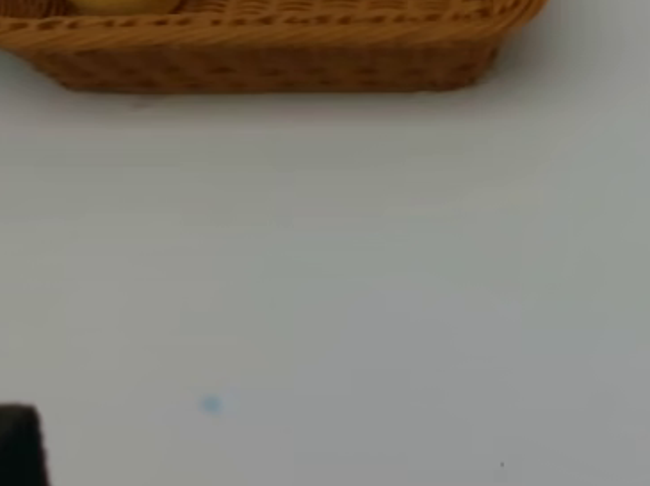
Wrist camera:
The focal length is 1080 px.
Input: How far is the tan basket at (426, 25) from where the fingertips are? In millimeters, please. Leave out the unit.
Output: 381
